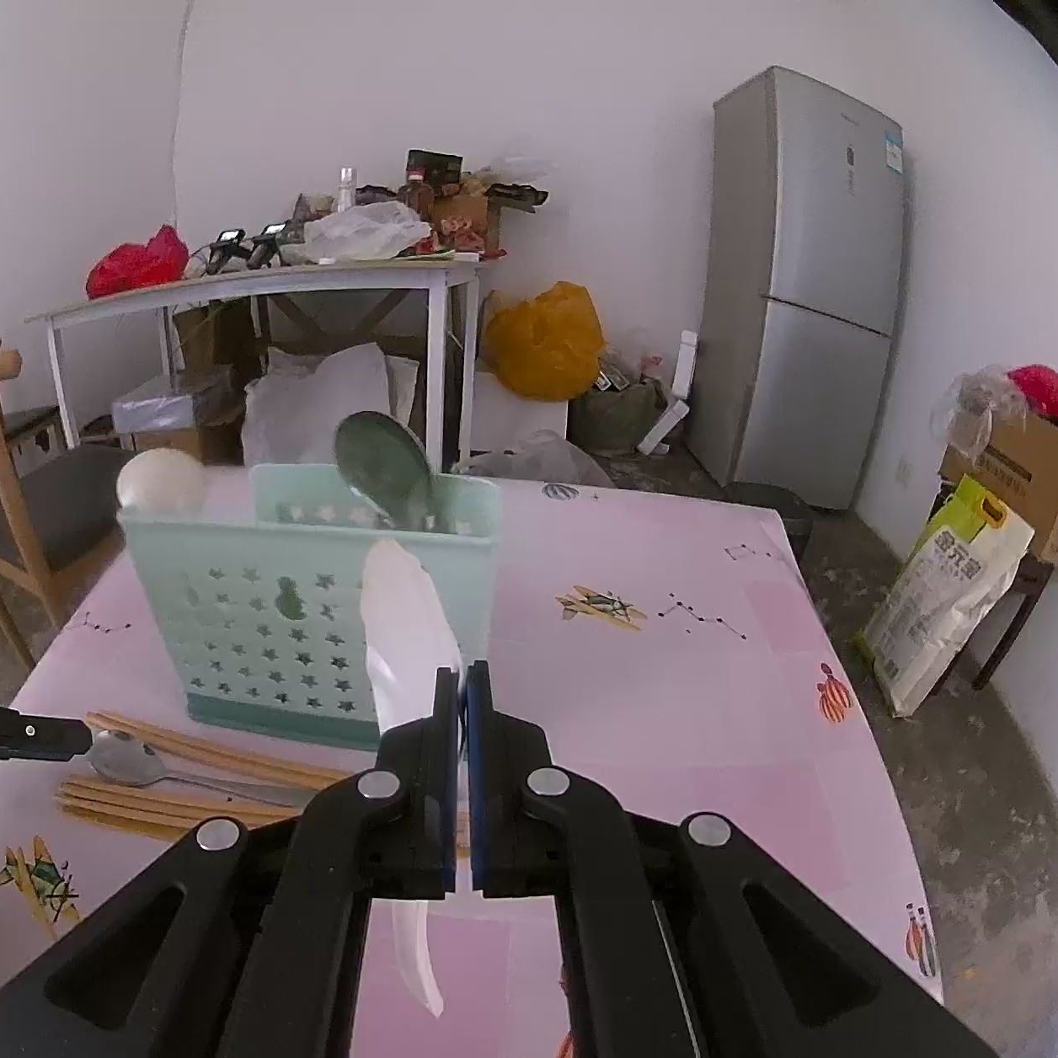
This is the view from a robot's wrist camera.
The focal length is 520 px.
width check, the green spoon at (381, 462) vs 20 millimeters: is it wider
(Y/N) Y
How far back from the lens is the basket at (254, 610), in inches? 9.0 inches
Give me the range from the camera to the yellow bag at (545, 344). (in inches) 62.3 inches
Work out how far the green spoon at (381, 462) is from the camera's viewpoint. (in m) 0.228 meters
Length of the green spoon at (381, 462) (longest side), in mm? 61 millimeters
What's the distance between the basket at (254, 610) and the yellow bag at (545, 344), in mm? 1582 millimeters
